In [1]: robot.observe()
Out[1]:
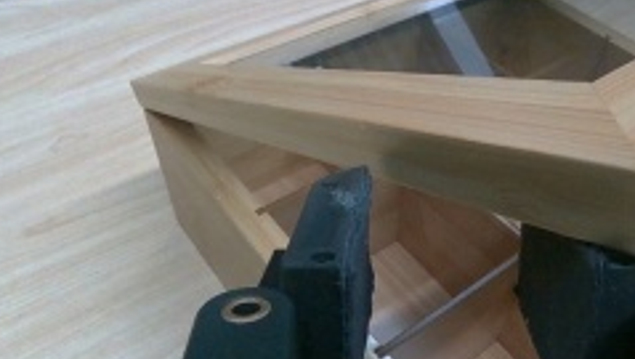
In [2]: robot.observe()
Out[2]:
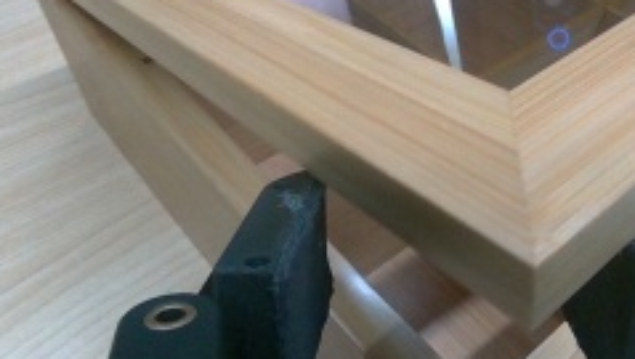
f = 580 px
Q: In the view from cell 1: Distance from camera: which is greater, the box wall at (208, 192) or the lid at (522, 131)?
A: box wall
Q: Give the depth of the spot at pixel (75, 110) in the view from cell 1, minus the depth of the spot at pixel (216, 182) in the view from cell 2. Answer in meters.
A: 0.221
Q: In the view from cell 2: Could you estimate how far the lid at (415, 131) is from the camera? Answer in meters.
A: 0.081
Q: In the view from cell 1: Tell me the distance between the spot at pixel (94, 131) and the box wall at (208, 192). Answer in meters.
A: 0.166
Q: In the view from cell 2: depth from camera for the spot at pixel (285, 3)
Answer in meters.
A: 0.125
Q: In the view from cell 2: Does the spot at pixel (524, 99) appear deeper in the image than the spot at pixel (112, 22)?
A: No.
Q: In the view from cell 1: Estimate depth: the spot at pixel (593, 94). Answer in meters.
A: 0.085
